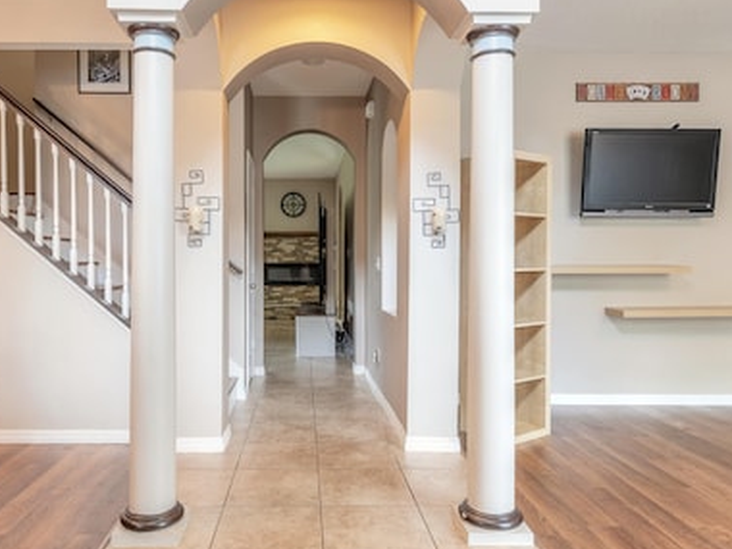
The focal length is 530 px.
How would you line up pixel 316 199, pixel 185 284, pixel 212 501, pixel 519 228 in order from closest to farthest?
1. pixel 212 501
2. pixel 185 284
3. pixel 519 228
4. pixel 316 199

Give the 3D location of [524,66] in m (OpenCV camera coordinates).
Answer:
(1.23, -1.65, 4.34)

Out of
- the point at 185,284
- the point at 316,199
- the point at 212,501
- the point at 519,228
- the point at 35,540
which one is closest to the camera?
the point at 35,540

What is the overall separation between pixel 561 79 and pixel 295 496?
370 centimetres

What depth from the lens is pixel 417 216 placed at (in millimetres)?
3274

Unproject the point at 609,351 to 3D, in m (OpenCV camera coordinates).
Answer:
(1.92, 0.61, 4.52)

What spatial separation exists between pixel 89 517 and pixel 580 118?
4.31 m

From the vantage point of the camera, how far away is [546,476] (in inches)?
119

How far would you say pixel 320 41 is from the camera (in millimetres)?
3033

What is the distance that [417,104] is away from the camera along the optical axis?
3242mm

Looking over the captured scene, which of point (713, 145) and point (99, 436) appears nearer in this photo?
point (99, 436)

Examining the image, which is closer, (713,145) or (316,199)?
(713,145)

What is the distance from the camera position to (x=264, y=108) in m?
5.19

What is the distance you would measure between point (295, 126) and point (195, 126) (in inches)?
90.0

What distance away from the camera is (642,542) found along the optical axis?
7.78 ft

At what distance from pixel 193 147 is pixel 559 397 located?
3390 mm

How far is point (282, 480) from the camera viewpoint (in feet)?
9.11

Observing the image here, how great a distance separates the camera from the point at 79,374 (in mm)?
3223

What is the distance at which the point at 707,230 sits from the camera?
15.0 feet

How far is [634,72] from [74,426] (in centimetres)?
490

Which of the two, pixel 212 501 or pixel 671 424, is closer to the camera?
pixel 212 501

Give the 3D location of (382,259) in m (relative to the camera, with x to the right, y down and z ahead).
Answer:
(0.11, -0.13, 4.48)

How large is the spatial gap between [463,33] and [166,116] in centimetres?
129
